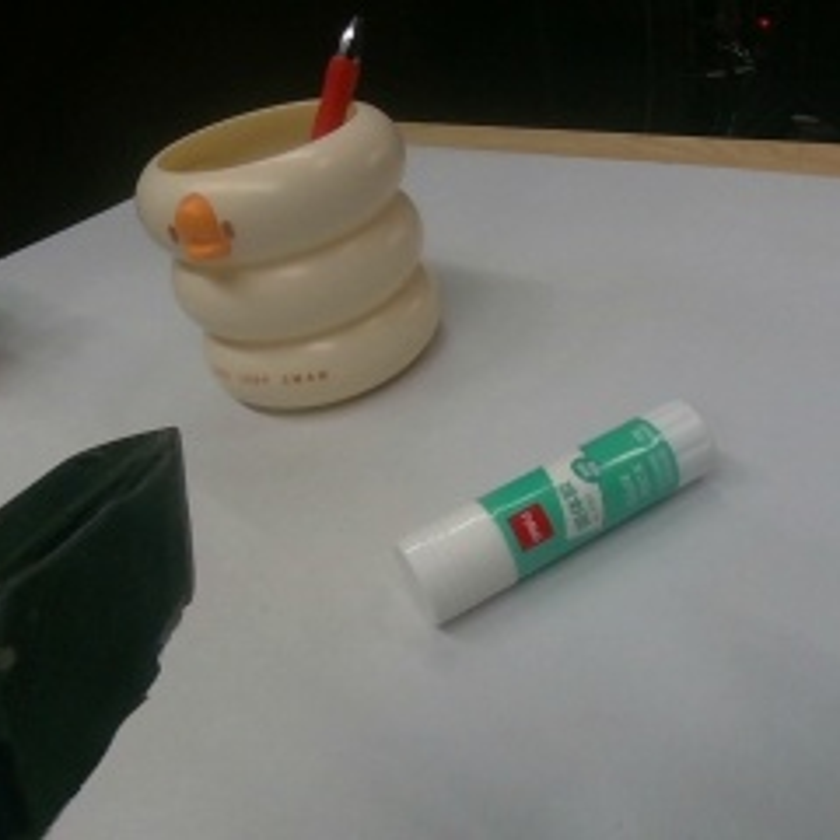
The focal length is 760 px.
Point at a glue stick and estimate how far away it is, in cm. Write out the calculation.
Position in the image: (554, 509)
Endpoints: (415, 587), (705, 425)
Size in pixels = √((705 - 415)² + (587 - 425)²) = 332 px
True size ≈ 9.7 cm
Depth = focal length · true size / size in pixels = 760 · 9.7 / 332 = 22.2 cm
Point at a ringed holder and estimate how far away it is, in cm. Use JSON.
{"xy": [299, 278], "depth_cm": 27.0}
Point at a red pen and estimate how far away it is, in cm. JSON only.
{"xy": [334, 89], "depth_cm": 29.4}
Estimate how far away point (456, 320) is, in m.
0.345
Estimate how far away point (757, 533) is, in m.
0.214
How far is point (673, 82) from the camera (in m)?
1.508
